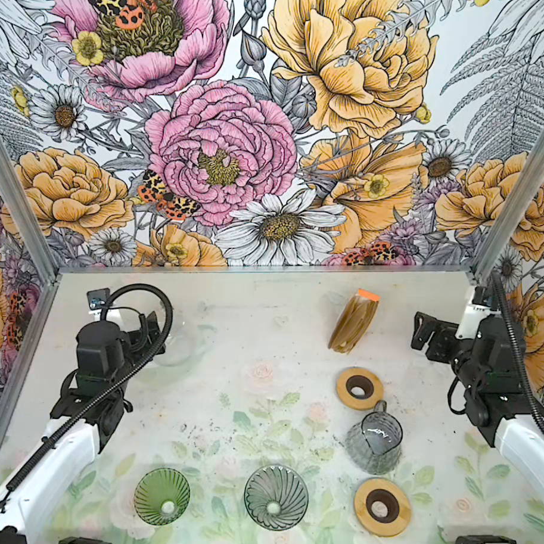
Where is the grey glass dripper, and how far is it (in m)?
(276, 497), 0.830 m
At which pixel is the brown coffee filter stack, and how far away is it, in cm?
(355, 320), 104.4 cm
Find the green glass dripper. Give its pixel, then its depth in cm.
(162, 495), 81.8 cm
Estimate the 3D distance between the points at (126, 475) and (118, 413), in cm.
29.6
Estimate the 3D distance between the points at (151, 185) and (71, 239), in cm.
29.1
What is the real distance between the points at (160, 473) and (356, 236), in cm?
77.5
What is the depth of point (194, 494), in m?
0.85
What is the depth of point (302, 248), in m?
1.24
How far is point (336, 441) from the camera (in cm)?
92.6
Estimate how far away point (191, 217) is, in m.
1.16
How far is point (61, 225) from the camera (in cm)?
118.0
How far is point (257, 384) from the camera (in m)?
1.01
